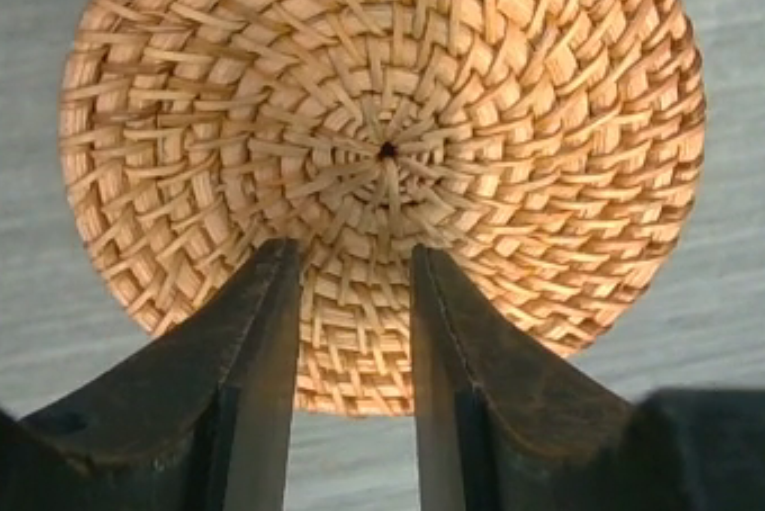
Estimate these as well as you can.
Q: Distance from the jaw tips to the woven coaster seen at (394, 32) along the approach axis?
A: approx. 1.9 centimeters
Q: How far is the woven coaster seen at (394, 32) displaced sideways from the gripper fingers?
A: 0.7 centimeters to the right
